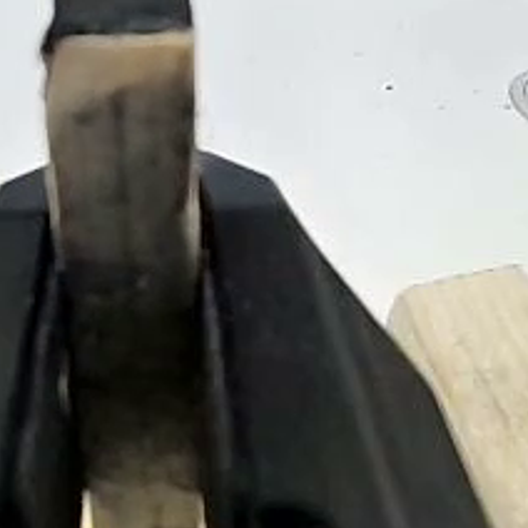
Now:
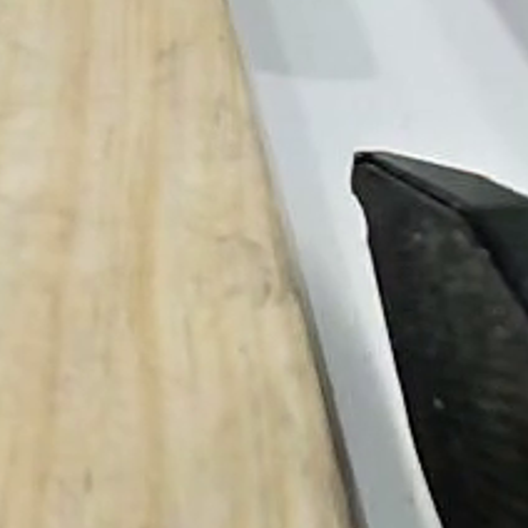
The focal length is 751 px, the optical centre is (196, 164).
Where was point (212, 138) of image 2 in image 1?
out of view
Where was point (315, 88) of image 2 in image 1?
out of view
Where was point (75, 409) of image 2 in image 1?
out of view
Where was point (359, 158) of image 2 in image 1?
out of view
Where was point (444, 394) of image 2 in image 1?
on the gripper
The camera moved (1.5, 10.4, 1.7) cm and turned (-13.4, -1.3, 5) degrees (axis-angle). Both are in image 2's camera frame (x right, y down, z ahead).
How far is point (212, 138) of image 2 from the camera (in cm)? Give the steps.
Same point in image 1: out of view, so can't triangulate
Depth: about 9.8 cm
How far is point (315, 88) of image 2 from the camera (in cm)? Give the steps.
Same point in image 1: out of view, so can't triangulate
Depth: about 12.9 cm
